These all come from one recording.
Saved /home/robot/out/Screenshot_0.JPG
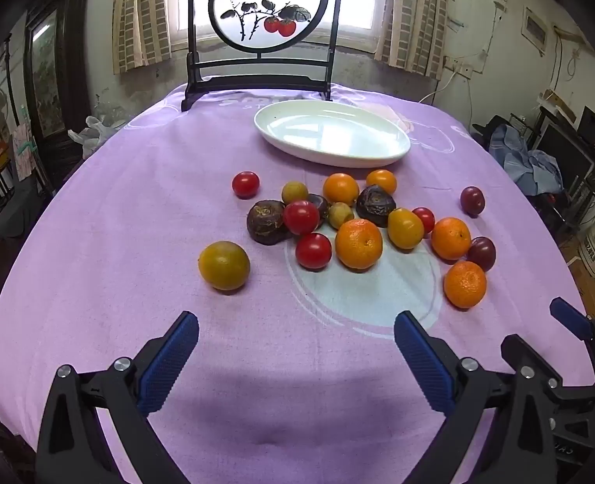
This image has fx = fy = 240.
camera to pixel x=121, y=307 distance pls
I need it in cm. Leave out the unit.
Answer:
16.2
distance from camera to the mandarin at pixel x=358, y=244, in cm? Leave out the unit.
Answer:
19.3
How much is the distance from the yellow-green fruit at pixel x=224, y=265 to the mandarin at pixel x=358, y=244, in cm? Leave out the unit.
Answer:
10.8
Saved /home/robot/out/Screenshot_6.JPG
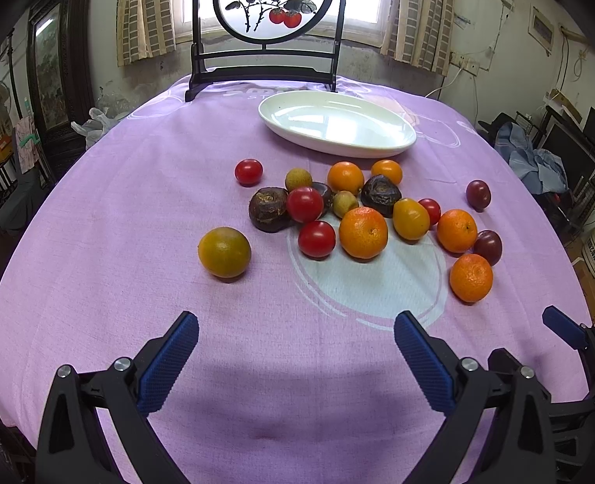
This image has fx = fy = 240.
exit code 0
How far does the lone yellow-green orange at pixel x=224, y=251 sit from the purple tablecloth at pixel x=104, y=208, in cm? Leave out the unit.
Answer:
19.8
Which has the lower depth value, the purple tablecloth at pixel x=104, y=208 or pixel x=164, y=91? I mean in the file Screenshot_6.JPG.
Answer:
purple tablecloth at pixel x=104, y=208
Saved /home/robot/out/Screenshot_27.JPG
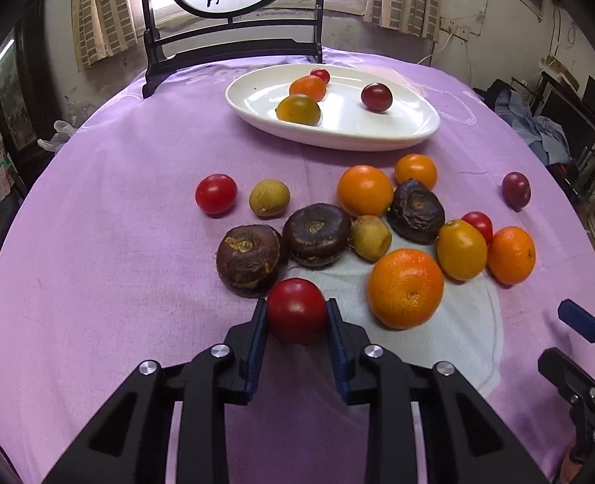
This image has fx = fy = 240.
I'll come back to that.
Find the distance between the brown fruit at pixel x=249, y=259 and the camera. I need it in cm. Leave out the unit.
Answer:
12.3
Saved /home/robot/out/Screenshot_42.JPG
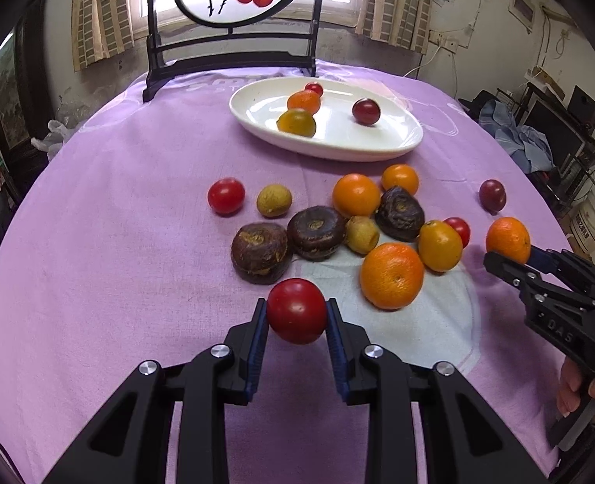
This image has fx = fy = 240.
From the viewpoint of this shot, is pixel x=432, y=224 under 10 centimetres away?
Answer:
no
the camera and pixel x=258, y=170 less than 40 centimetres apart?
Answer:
yes
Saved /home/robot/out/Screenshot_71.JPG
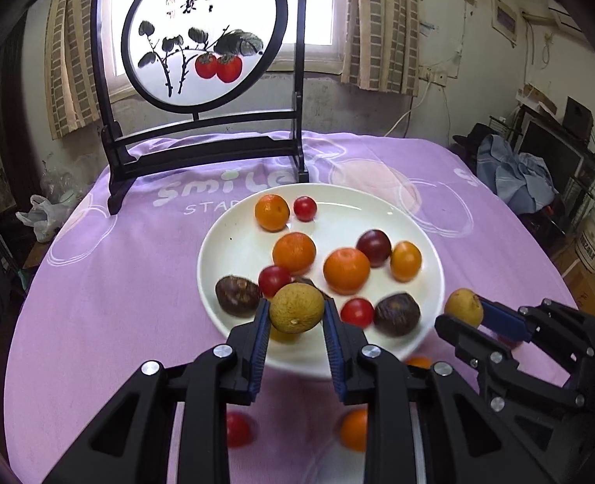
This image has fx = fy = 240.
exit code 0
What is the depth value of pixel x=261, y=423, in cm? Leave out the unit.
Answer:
14.7
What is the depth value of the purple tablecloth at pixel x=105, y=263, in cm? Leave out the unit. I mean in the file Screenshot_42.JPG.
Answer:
14.8
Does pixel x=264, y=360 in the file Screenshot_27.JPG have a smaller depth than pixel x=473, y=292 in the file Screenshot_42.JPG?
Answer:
yes
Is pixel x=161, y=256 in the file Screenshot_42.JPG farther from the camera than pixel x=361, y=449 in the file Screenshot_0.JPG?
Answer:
yes
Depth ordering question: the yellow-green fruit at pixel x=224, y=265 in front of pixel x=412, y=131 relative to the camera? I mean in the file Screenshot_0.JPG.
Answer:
yes
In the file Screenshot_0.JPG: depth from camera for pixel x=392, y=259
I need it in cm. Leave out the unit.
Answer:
21.9
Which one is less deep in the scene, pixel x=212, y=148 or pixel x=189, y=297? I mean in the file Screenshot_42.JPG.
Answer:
pixel x=189, y=297
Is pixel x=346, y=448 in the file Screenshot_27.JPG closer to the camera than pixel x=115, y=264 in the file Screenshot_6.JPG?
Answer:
yes
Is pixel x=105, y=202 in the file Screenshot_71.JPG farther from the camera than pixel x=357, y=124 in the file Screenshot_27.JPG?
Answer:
yes
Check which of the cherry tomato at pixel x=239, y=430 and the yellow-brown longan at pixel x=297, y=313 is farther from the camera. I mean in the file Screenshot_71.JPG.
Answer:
cherry tomato
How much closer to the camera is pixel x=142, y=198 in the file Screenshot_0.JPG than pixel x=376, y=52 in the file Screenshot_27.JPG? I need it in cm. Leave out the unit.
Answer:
56.6
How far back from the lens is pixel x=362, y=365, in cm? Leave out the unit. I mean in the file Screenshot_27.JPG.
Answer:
7.4
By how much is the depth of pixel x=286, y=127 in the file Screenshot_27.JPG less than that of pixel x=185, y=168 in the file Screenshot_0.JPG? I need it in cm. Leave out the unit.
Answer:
11.8
